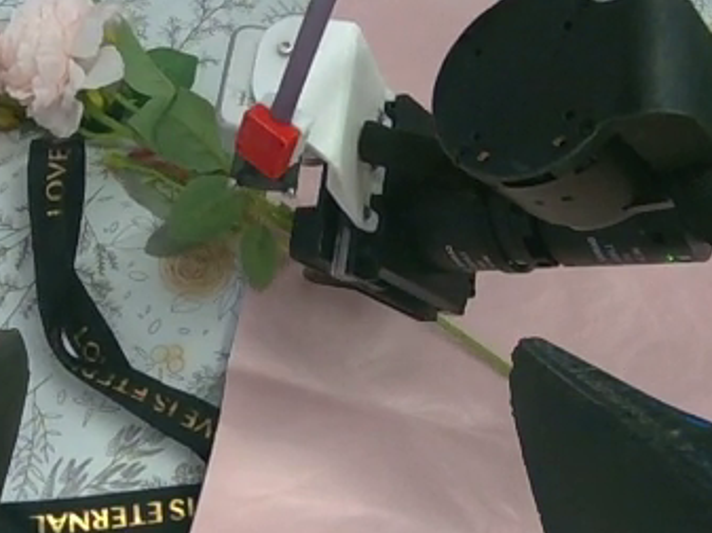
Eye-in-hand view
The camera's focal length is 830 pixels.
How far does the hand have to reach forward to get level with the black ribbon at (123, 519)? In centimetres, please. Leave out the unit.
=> 7.3
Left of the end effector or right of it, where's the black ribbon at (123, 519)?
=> left
